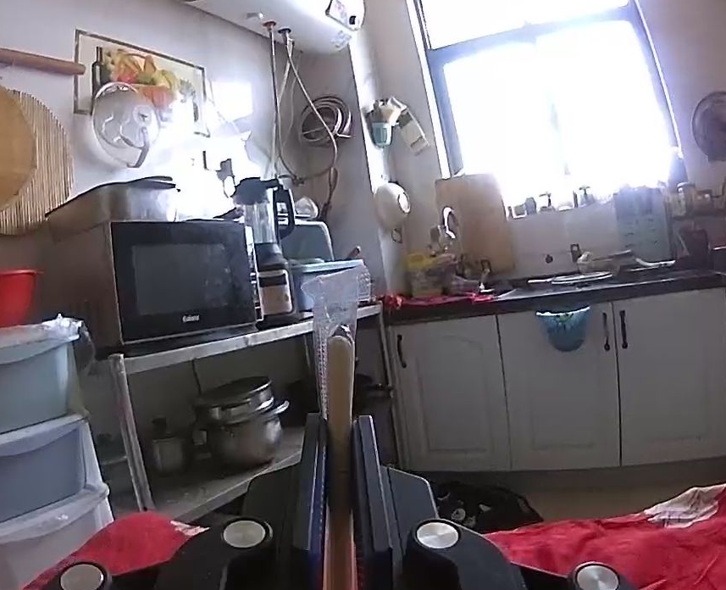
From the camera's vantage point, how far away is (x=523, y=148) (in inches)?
90.68

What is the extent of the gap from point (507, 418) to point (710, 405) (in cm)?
74.2

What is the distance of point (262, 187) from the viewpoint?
1504 mm

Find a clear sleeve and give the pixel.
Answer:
(337, 382)

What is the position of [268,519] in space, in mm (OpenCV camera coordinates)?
(-16, 39, 84)

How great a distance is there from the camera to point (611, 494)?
5.166 ft

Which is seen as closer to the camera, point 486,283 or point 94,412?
point 94,412

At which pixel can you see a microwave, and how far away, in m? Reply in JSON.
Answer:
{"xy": [181, 280], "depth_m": 1.105}

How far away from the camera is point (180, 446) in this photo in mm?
1274

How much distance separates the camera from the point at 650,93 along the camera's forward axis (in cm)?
198.5

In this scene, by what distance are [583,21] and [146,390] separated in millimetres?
2444

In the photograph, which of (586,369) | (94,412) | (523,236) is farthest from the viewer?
(523,236)

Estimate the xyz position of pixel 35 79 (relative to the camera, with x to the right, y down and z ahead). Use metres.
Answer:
(-0.899, -0.606, 1.143)

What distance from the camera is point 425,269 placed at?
2326 millimetres

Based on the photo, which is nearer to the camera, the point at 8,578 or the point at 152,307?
the point at 8,578

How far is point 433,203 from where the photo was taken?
2.39 meters

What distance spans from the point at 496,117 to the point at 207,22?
1.39 m

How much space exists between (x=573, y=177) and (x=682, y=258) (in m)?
0.64

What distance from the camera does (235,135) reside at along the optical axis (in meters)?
1.90
